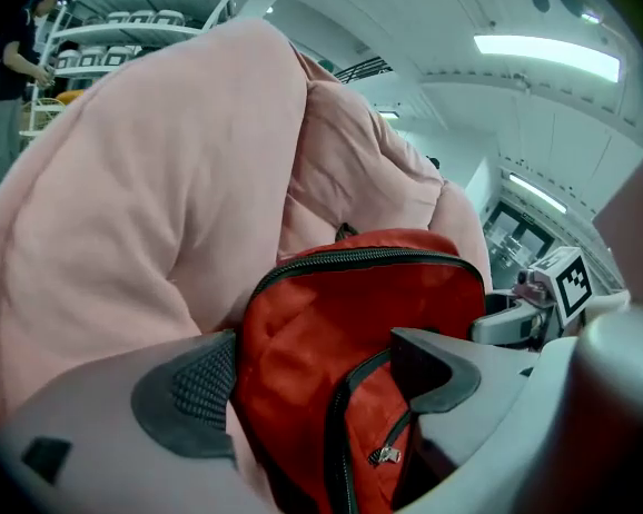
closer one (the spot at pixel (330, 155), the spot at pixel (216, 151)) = spot at pixel (216, 151)
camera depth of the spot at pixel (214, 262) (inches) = 3.3
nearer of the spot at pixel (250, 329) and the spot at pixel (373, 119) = spot at pixel (250, 329)
